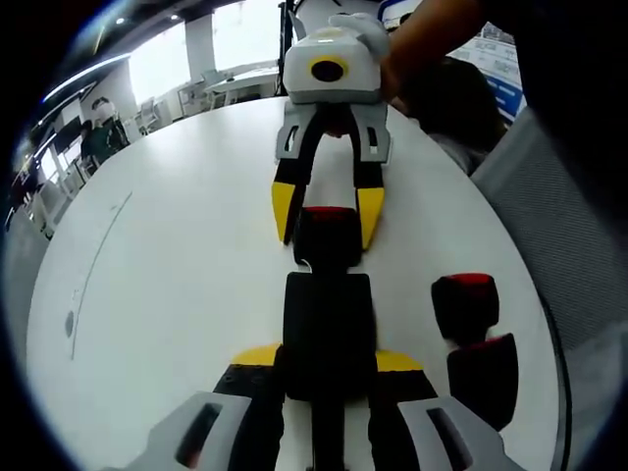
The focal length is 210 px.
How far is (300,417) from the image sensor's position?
97mm

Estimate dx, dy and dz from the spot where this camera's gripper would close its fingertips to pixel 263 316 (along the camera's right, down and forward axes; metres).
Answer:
(-0.045, -0.011, 0.021)

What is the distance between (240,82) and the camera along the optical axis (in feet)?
4.602

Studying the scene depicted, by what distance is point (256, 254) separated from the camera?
0.166 m

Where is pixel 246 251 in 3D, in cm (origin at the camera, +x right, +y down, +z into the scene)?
(-6.4, 0.3, 16.7)

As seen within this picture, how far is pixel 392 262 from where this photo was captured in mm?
165

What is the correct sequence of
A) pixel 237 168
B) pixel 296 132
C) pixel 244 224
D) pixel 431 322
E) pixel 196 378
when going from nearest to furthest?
pixel 196 378, pixel 431 322, pixel 296 132, pixel 244 224, pixel 237 168

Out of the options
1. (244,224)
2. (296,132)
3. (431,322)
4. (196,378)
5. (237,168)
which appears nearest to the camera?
(196,378)

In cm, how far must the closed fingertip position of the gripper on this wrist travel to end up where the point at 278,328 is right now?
3.8

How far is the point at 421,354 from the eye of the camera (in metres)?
0.121

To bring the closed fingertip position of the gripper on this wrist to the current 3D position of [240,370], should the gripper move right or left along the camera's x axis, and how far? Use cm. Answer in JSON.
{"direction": "left", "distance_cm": 3.9}

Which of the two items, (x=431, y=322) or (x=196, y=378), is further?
(x=431, y=322)

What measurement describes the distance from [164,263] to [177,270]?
0.021 metres

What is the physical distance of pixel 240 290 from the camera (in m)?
0.147

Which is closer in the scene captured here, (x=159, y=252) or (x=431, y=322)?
(x=431, y=322)

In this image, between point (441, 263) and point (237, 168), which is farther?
point (237, 168)

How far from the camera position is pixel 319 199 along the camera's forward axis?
0.673 ft

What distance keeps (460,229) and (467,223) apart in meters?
0.019

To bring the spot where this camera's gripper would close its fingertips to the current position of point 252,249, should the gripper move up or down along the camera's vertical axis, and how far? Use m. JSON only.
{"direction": "up", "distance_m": 0.057}

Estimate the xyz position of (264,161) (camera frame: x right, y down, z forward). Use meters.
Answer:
(-0.076, -0.114, 0.248)

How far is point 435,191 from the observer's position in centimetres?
22.4

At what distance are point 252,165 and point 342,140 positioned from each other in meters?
0.146

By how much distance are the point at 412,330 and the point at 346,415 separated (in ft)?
0.247

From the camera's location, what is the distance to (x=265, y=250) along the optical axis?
0.552ft

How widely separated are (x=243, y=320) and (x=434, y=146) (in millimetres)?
394

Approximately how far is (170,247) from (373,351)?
199 mm

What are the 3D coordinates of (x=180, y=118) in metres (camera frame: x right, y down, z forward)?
(-3.015, -2.759, 2.974)
